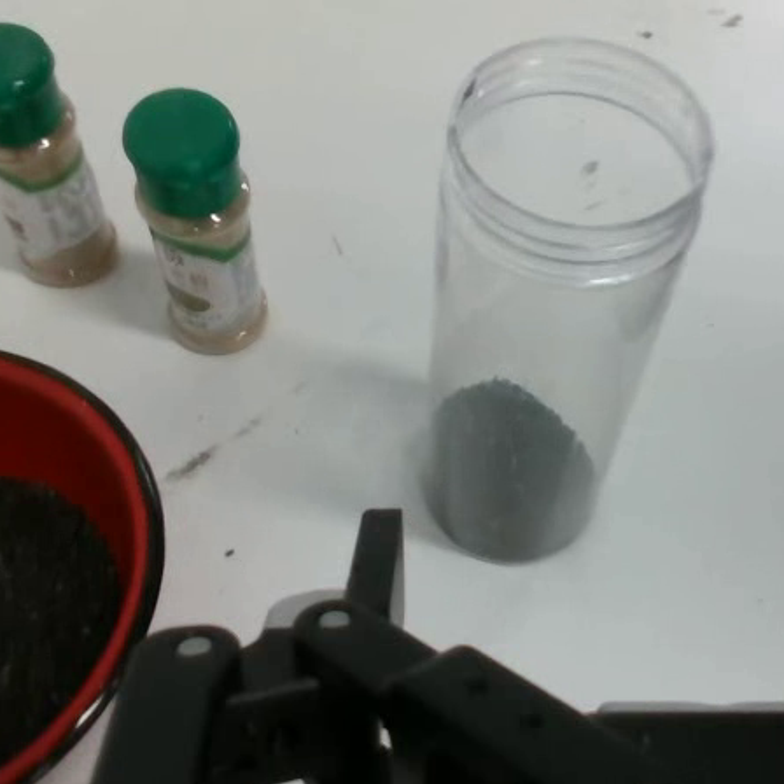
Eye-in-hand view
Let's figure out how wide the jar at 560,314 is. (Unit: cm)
6.2 centimeters
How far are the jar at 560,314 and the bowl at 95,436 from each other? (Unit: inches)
I'd say 6.2 inches.
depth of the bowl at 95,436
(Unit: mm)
331 millimeters or so.
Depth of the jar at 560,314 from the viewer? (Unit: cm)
26.1 centimeters, roughly.
